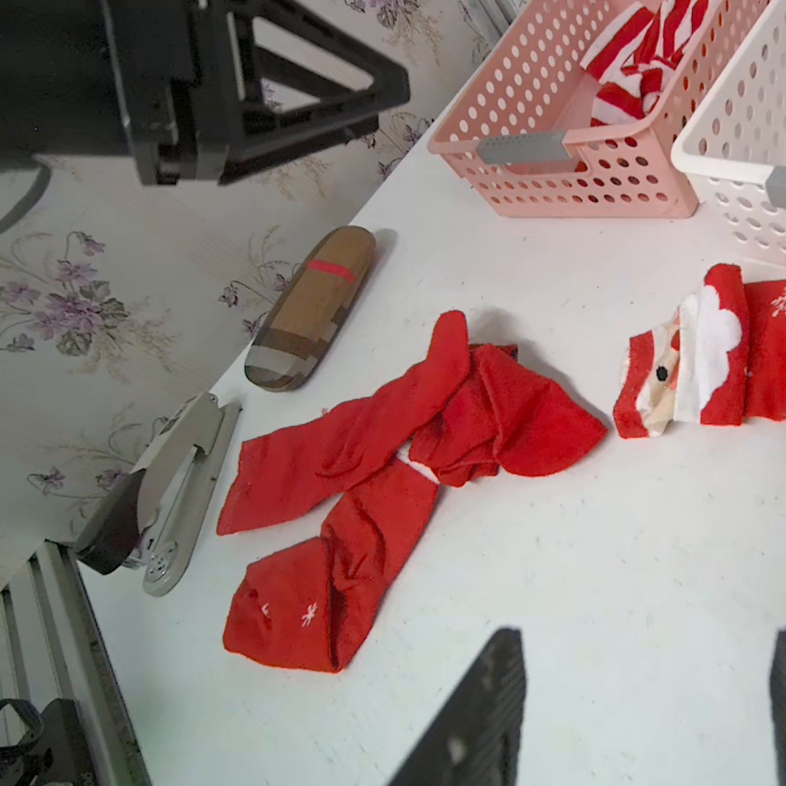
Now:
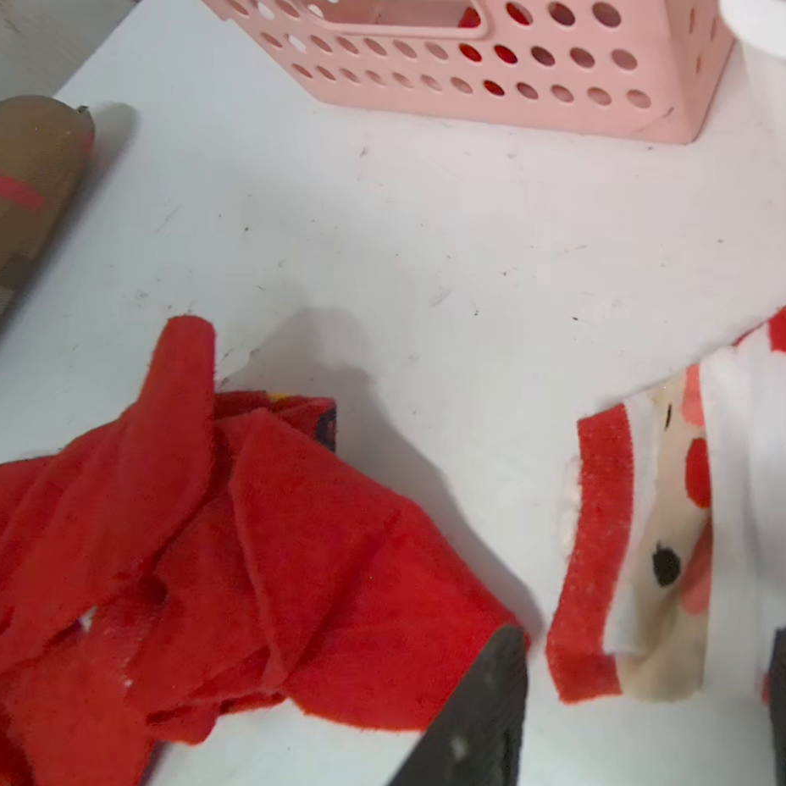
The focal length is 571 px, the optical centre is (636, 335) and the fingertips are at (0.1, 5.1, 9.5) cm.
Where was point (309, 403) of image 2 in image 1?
[506, 346]
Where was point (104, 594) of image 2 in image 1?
[421, 422]
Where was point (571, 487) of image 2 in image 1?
[625, 359]
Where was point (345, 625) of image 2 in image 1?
[525, 433]
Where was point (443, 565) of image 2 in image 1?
[568, 402]
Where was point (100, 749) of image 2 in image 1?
[409, 506]
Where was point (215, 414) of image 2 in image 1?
[469, 346]
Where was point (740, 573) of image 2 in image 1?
[690, 372]
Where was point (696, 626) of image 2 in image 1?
[672, 393]
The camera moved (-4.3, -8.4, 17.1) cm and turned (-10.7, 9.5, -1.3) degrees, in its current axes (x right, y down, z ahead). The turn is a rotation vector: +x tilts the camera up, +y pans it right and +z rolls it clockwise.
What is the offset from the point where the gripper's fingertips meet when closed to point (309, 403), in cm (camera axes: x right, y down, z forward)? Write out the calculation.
Same point in image 1: (506, 346)
Lens distortion: small
Corrected for the turn = (506, 346) rotated by (10.7, -9.5, 1.3) degrees = (399, 232)
Parallax in y = 232 - 403 = -171 px
Pixels from centre = 232 - 335 = -103 px
Depth = (focal length * move down - pixels from centre * move ahead) / parallax = (571 * (-8.4) - (-103) * 17.1) / (-171) = (-4796.4 - (-1761.3)) / (-171) = -3035.1 / (-171) = 17.7 cm
Right of the camera = (x - centre x) * depth / focal length = (309 - 636) * 17.7 / 571 = -10.1 cm
Down from the camera = (y - centre y) * depth / focal length = (403 - 335) * 17.7 / 571 = 2.1 cm
Offset = (right, down, depth) - fingertips = (-10.1, 2.1, 17.7) - (0.1, 5.1, 9.5) = (-10.2, -3.0, 8.2) cm
Is that point where the fingertips would close? no
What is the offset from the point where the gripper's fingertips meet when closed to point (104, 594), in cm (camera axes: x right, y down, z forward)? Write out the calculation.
Same point in image 1: (421, 422)
Lens distortion: small
Corrected for the turn = (421, 422) rotated by (10.7, -9.5, 1.3) degrees = (307, 311)
Parallax in y = 311 - 594 = -283 px
Pixels from centre = 311 - 335 = -24 px
Depth = (focal length * move down - pixels from centre * move ahead) / parallax = (571 * (-8.4) - (-24) * 17.1) / (-283) = (-4796.4 - (-410.4)) / (-283) = -4386 / (-283) = 15.5 cm
Right of the camera ~ -14.5 cm
Down from the camera ~ 6.6 cm
Offset = (right, down, depth) - fingertips = (-14.5, 6.6, 15.5) - (0.1, 5.1, 9.5) = (-14.6, 1.5, 6.0) cm
Is that point where the fingertips would close? no
